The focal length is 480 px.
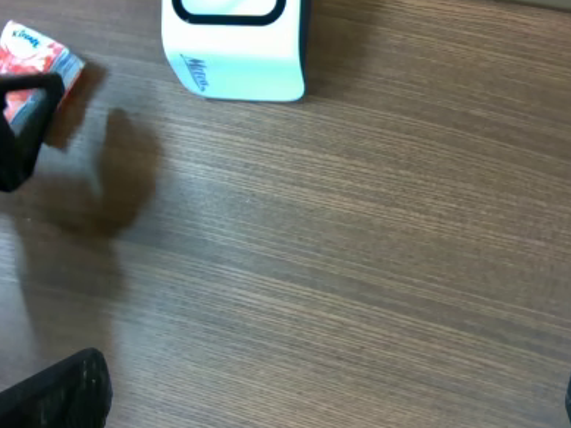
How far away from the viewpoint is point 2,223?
0.372 metres

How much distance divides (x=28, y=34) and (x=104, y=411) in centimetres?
37.5

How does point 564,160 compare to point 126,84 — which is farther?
point 126,84

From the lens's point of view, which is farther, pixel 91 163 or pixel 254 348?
pixel 91 163

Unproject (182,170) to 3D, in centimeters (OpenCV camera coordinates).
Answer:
(-7.3, -3.1, 35.3)

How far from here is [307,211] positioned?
0.329 m

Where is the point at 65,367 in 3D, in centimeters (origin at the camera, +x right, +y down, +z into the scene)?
(-3.8, 2.7, 8.8)

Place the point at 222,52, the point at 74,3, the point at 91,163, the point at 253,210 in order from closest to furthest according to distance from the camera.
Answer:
the point at 222,52 → the point at 253,210 → the point at 91,163 → the point at 74,3

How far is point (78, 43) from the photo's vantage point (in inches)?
15.40

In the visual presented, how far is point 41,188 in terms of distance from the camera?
14.62 inches

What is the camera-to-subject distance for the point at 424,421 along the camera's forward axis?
0.950ft

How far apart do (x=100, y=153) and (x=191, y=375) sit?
0.574ft

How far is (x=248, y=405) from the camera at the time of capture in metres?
0.312

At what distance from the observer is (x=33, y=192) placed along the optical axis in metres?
0.372

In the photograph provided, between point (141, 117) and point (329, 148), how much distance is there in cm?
14.4

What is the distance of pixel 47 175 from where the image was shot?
0.373 meters

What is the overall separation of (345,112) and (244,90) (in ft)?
0.240

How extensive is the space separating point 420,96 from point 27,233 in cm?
30.1

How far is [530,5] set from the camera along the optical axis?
1.110 ft

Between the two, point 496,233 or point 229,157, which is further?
point 229,157

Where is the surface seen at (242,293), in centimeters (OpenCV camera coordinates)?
(-2.7, 5.4, 32.7)

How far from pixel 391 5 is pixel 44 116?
0.255 m

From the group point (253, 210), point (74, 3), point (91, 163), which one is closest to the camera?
point (253, 210)
